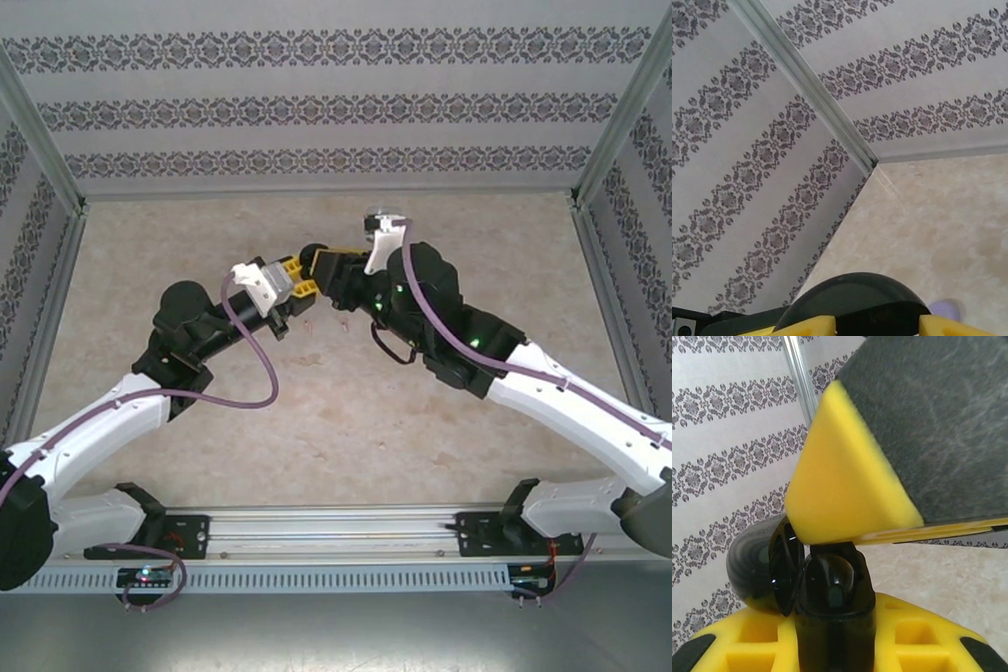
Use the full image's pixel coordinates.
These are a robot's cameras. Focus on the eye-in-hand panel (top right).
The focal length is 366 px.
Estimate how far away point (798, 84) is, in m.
0.79
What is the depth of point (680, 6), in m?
0.62
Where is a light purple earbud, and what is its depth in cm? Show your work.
Location: (947, 307)
Edges: (930, 303), (961, 313)
Size in pixels = sqrt((961 - 930)**2 + (313 - 303)**2) = 33 px
Real size ~ 4.4 cm
Distance from the camera = focal length * real size / size in pixels = 366 * 4.4 / 33 = 48.8 cm
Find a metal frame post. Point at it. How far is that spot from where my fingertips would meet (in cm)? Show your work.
Where the fingertips would meet: pixel (878, 333), depth ~ 9.3 cm
Metal frame post: pixel (791, 71), depth ~ 77.6 cm
Ahead = object depth - fingertip depth = 77.6 - 9.3 = 68.3 cm
Right of the fingertips ~ -18.0 cm
Down from the fingertips ~ -30.2 cm
Straight-line distance = sqrt(ahead**2 + right**2 + down**2) = sqrt(68.3**2 + (-18.0)**2 + (-30.2)**2) = 76.8 cm
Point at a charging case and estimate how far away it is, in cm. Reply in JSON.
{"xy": [858, 294], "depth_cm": 9.7}
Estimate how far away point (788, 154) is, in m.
0.78
